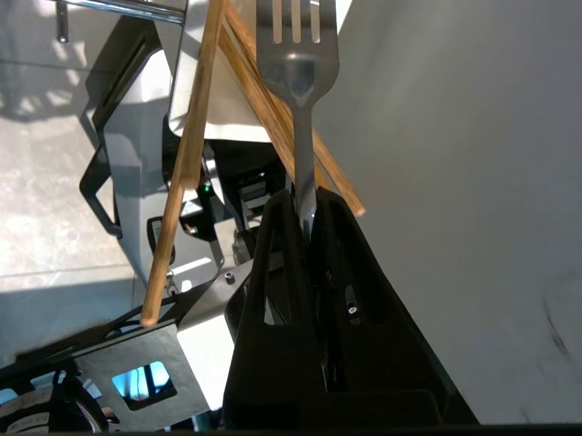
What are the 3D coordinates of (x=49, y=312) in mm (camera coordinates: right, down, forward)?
(-766, 300, 1197)

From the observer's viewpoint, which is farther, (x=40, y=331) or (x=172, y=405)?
(x=40, y=331)

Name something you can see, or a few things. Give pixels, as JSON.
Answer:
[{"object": "silver fork", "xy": [298, 66]}]

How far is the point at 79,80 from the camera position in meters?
0.75

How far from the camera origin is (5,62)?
68.6 centimetres

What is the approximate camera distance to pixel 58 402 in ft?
1.24

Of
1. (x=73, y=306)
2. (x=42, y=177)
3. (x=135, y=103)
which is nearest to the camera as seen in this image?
(x=135, y=103)

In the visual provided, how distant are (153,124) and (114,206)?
19.9 cm

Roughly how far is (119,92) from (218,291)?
337mm

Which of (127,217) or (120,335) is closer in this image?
(120,335)

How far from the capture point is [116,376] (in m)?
0.41

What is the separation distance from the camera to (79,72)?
0.74 m

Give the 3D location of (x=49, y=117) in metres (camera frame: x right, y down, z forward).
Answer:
(-0.496, -0.206, 0.781)

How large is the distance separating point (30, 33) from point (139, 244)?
422 mm

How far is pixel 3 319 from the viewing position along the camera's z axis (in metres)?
1.15

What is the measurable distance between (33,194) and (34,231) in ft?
0.41

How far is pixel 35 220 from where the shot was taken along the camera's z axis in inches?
36.85

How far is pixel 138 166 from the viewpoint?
2.123 ft
